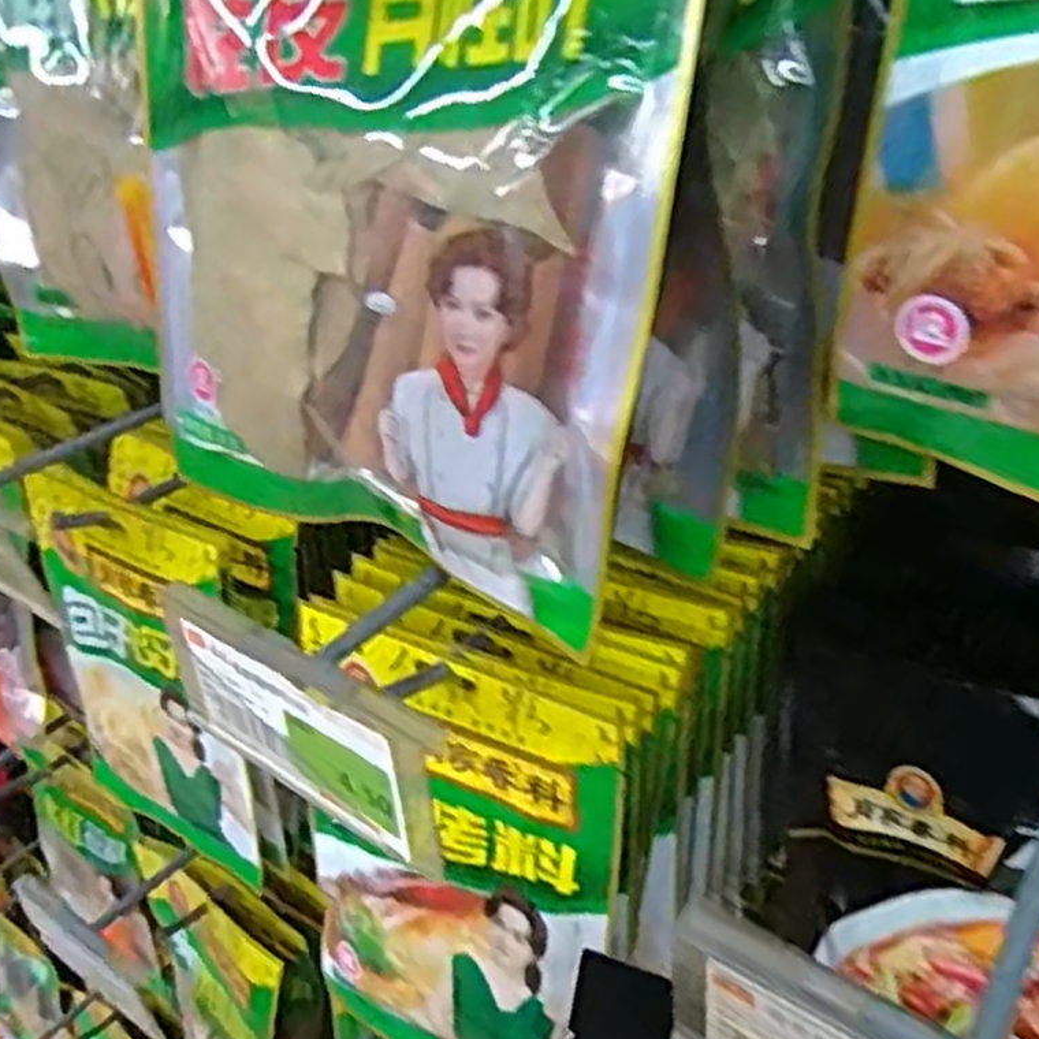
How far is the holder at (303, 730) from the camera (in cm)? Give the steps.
Edges: (171, 589), (433, 872)
True span ≈ 10.0 cm
Span in the image = sqrt((433 - 171)^2 + (872 - 589)^2) = 386 px
Focal length ≈ 1020 px
Depth = focal length * true span / span in the image = 1020 * 10.0 / 386 = 26.4 cm
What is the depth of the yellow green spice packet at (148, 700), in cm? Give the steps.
Edges: (27, 478), (260, 885)
True span ≈ 20.1 cm
Span in the image = sqrt((260 - 27)^2 + (885 - 478)^2) = 469 px
Depth = focal length * true span / span in the image = 1020 * 20.1 / 469 = 43.7 cm
